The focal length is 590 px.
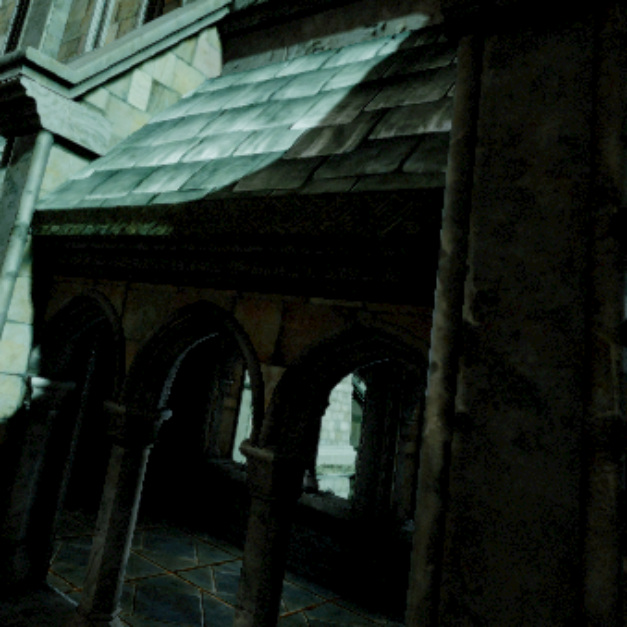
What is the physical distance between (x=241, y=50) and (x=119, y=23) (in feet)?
7.32

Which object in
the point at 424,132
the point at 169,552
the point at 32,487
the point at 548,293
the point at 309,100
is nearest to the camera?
the point at 548,293

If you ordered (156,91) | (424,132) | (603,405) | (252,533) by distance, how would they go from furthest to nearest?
(156,91), (252,533), (424,132), (603,405)

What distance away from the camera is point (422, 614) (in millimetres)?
1887

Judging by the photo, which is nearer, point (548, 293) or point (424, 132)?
point (548, 293)

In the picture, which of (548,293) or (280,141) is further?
(280,141)

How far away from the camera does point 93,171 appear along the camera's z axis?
147 inches

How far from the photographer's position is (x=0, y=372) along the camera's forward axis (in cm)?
357

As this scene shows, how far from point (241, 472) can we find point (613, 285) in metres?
8.30

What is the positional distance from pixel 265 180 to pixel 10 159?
2.23 m

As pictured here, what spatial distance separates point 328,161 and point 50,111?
2103 millimetres

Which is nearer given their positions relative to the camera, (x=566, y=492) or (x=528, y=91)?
(x=566, y=492)

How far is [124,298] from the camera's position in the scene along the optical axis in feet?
11.1

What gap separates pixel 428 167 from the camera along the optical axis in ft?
7.39

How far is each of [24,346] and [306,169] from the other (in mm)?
2306

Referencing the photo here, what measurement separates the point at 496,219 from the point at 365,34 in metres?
2.88

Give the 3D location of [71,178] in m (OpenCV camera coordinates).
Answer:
(-1.67, -0.93, 3.80)

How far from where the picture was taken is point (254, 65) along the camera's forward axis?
4.78m

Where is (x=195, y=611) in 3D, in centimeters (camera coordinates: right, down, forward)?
(-129, 302, 667)

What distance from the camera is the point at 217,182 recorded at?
9.30ft

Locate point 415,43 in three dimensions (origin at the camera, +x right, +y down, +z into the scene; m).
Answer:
(0.63, -1.68, 3.58)

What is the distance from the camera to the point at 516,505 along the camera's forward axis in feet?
6.02

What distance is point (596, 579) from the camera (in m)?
1.69
